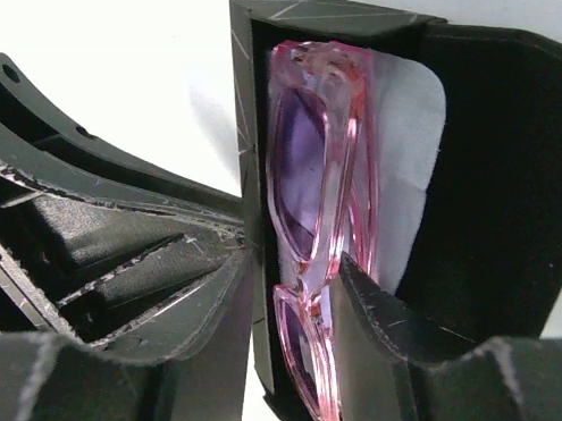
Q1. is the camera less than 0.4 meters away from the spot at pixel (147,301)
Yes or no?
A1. yes

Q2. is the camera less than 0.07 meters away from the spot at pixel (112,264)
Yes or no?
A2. no

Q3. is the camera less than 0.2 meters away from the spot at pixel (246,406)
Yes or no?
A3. no

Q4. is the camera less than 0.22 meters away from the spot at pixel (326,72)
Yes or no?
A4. yes

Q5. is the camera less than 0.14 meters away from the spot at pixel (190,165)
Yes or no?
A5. no

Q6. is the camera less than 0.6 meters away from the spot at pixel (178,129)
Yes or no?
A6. yes

